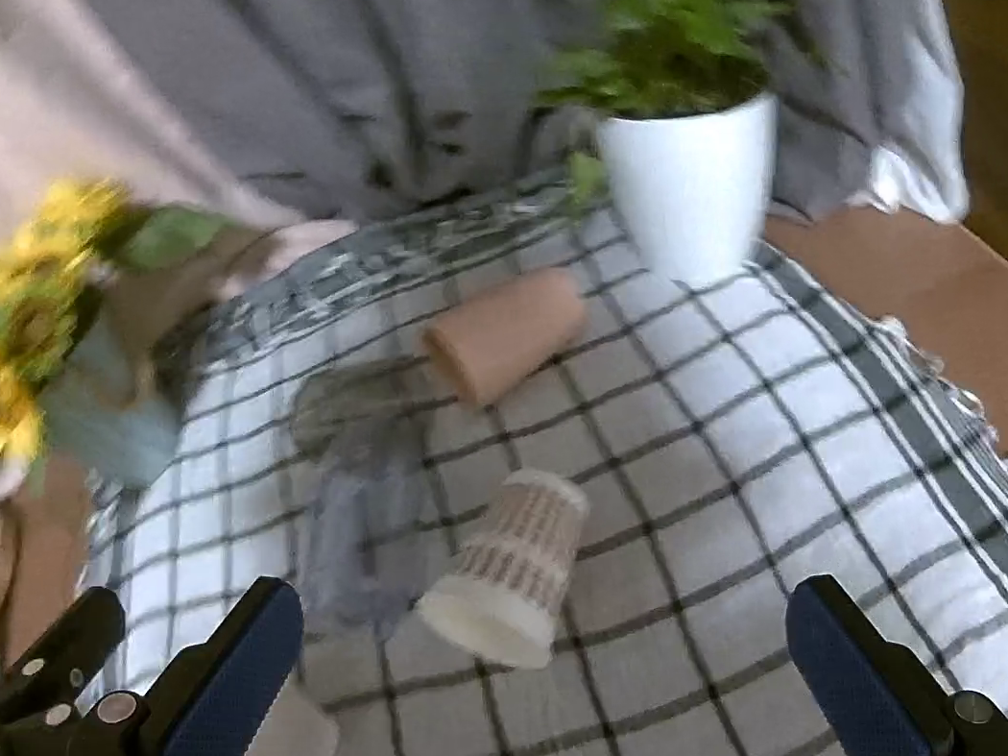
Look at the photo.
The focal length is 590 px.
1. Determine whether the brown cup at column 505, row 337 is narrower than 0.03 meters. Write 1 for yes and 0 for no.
0
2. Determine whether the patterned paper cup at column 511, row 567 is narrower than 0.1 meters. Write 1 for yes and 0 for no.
1
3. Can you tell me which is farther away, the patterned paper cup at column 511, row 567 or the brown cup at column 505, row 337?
The brown cup
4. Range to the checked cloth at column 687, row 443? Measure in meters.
0.375 meters
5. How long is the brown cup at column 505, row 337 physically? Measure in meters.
0.122 meters
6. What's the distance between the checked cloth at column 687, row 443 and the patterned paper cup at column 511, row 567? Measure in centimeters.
15.5 centimeters
